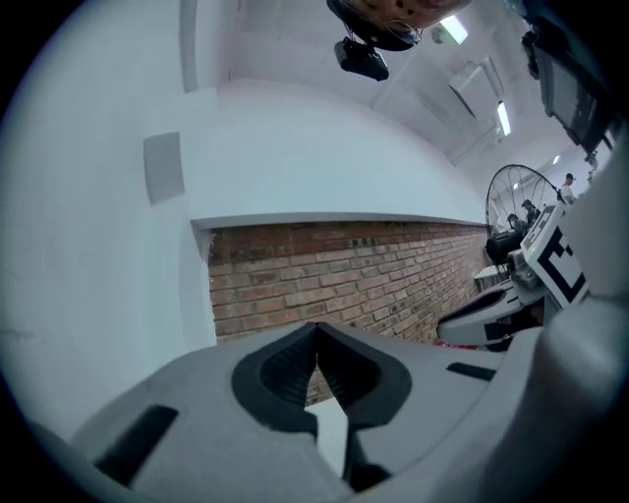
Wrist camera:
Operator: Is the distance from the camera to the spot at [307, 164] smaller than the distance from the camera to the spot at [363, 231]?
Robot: Yes.
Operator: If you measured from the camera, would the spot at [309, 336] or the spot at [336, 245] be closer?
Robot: The spot at [309, 336].
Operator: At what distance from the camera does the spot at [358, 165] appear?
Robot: About 83.0 centimeters.
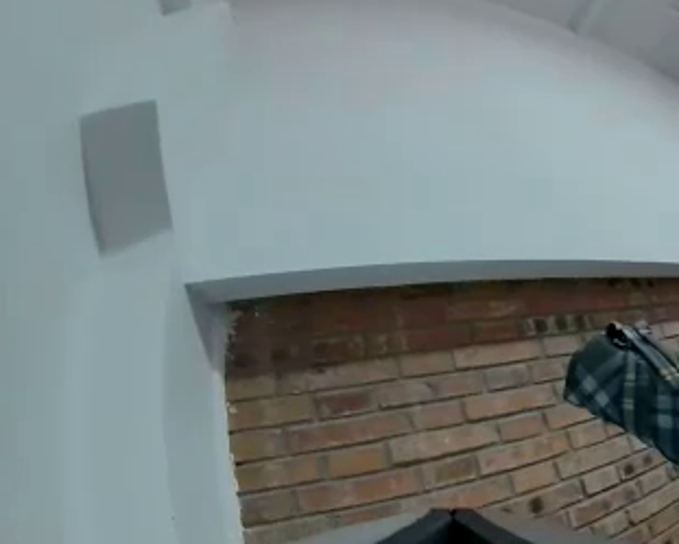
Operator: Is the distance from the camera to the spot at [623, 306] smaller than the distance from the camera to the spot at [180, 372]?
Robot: No.
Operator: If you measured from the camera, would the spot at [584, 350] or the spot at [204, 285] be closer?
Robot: The spot at [584, 350].
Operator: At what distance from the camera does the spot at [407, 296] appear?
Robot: About 76.0 centimeters.
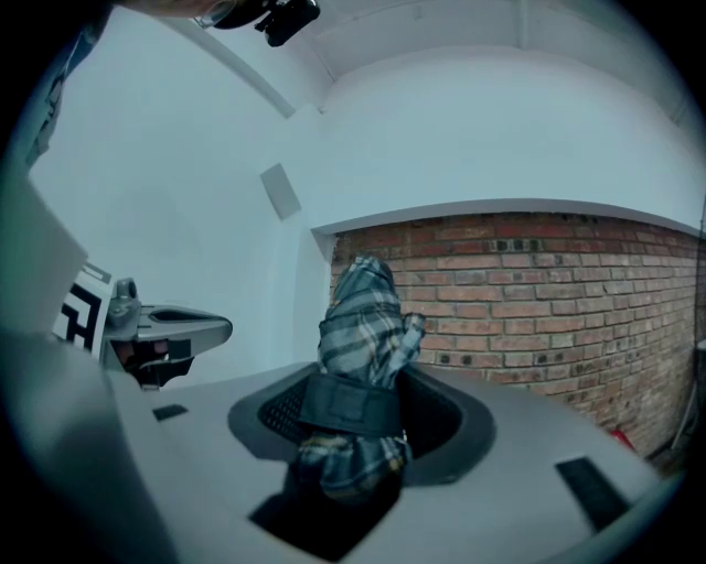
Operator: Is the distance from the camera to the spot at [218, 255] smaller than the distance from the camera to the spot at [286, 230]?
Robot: Yes.
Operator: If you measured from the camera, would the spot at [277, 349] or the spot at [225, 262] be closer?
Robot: The spot at [225, 262].
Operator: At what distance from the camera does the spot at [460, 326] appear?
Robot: About 53.1 centimeters.
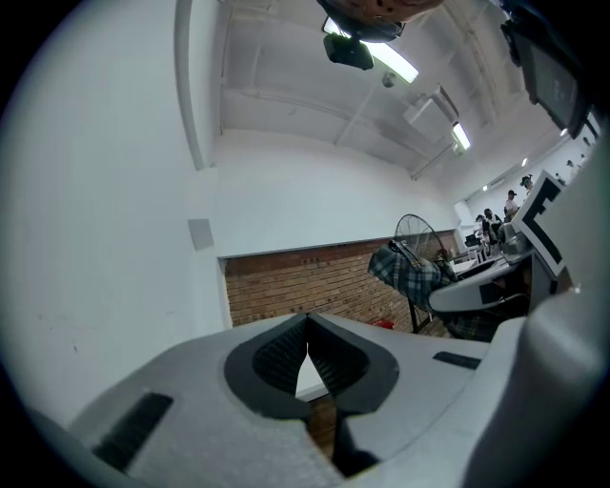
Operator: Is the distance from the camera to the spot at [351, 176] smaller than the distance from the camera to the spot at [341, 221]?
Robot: No.
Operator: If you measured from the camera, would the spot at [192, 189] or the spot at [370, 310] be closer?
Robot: The spot at [192, 189].
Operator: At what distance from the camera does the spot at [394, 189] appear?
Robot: About 229.9 centimeters.
